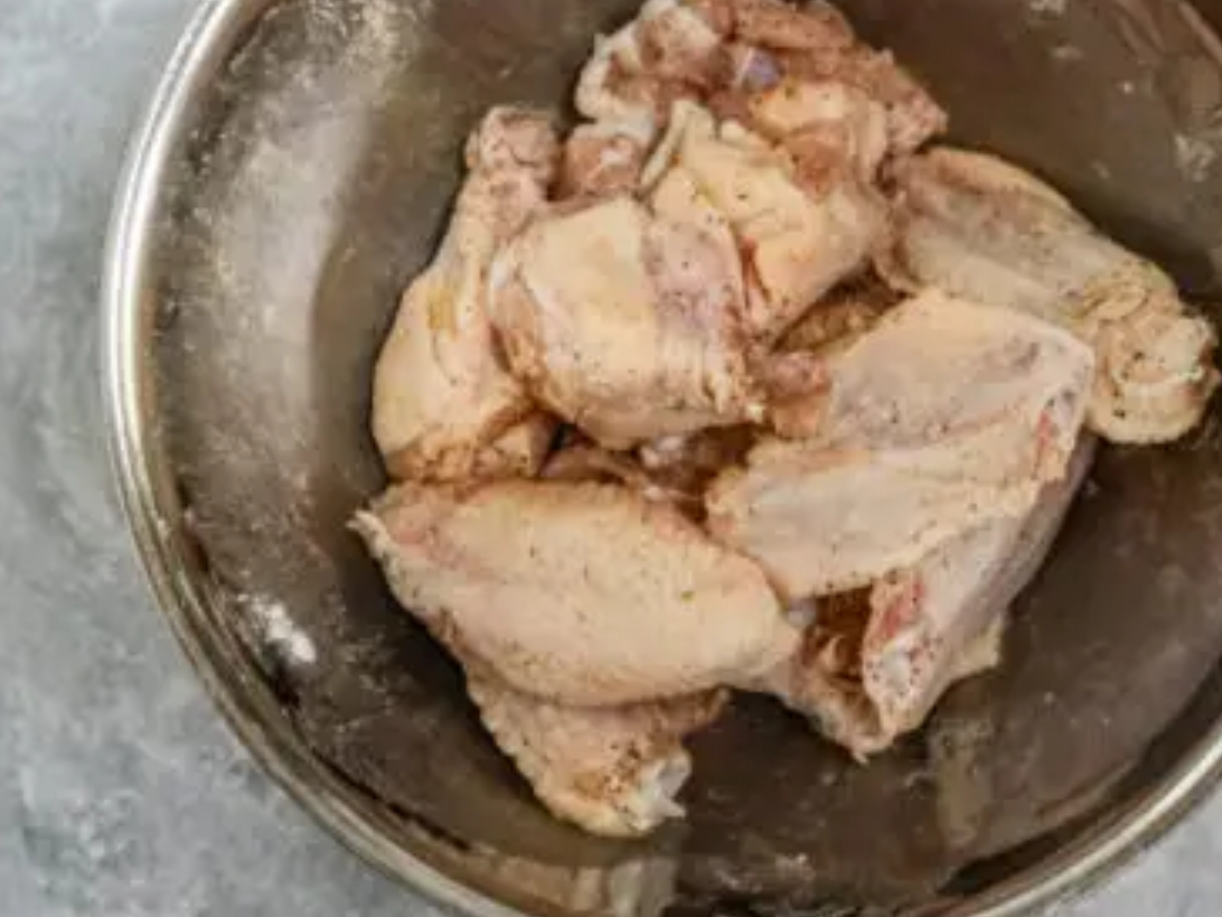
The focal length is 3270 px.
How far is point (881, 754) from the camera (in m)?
0.721
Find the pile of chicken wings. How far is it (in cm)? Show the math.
Pixel: (746, 398)
Edge pixels: (464, 660), (1002, 162)
Apparent span = √((1002 - 464)² + (660 - 162)²) = 733 px
True span ≈ 15.7 cm
Distance from the camera = focal length · true span / apparent span = 3270 · 15.7 / 733 = 70.0 cm
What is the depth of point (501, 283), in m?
0.698
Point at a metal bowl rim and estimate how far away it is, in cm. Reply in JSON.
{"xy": [1190, 767], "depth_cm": 66.8}
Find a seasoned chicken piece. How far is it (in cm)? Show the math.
Pixel: (575, 589)
Edge pixels: (354, 525), (793, 643)
Apparent span = √((793 - 354)² + (643 - 525)²) = 455 px
True span ≈ 9.6 cm
Distance from the camera = focal length · true span / apparent span = 3270 · 9.6 / 455 = 69.0 cm
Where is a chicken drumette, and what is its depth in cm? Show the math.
Pixel: (454, 334)
Edge pixels: (434, 478), (511, 109)
Apparent span = √((511 - 434)² + (478 - 109)²) = 377 px
True span ≈ 8.1 cm
Distance from the camera = focal length · true span / apparent span = 3270 · 8.1 / 377 = 70.3 cm
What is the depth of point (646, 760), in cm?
70.6
